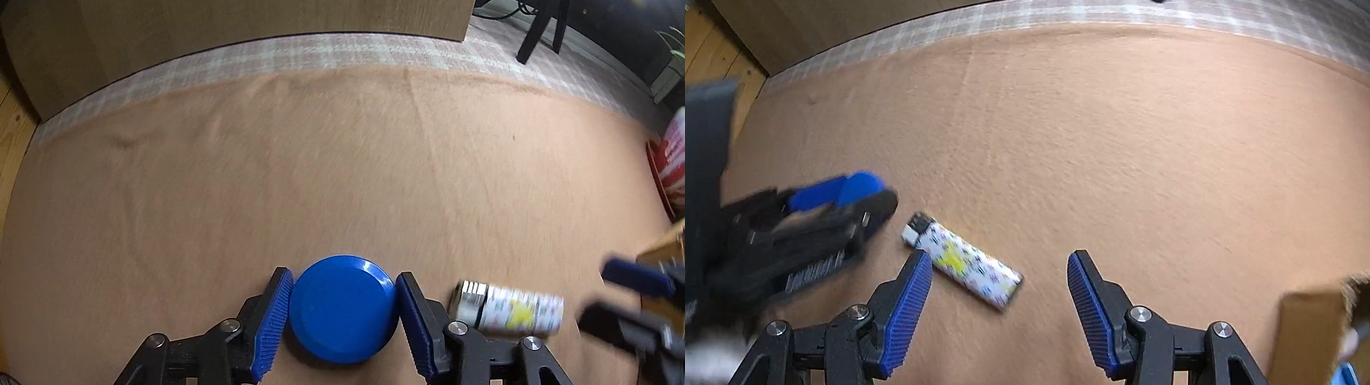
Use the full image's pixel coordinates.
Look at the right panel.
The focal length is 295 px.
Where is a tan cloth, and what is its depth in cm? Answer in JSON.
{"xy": [1093, 136], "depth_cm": 17.3}
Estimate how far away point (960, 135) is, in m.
0.206
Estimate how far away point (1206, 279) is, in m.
0.123
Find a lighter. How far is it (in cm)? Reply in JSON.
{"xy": [964, 259], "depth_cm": 16.2}
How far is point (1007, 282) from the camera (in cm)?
15.0
